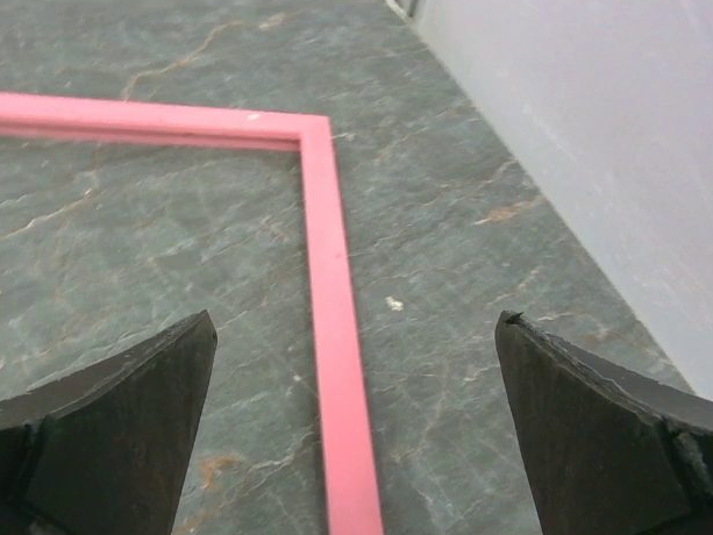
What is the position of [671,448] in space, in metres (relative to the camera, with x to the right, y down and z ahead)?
(0.042, 0.024, 0.066)

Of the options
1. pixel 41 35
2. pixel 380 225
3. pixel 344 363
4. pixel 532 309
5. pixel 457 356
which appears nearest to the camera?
pixel 344 363

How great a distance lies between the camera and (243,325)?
0.26 metres

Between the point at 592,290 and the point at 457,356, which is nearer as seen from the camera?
the point at 457,356

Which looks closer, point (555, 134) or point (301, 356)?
point (301, 356)

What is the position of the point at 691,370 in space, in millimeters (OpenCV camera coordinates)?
(220, 68, 326)

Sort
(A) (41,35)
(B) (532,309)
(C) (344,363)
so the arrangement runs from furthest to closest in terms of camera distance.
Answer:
(A) (41,35) → (B) (532,309) → (C) (344,363)

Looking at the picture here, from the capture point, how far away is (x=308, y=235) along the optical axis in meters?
0.28

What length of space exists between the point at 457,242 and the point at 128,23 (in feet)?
1.08

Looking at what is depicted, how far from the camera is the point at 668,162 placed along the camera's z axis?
31.4 centimetres

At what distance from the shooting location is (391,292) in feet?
0.94

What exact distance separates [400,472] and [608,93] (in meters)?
0.28

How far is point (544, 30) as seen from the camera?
38.0cm

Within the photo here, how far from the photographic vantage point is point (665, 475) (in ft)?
0.22

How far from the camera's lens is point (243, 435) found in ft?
0.73

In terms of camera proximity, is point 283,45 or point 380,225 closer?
point 380,225

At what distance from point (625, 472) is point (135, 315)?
9.10 inches

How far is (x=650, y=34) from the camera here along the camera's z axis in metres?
0.30

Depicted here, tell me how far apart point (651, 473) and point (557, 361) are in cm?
3.5

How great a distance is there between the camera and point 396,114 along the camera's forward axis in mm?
397

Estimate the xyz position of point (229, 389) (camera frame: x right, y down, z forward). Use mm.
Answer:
(-59, 57, 236)

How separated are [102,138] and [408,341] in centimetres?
23.5

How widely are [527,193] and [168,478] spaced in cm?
31.7
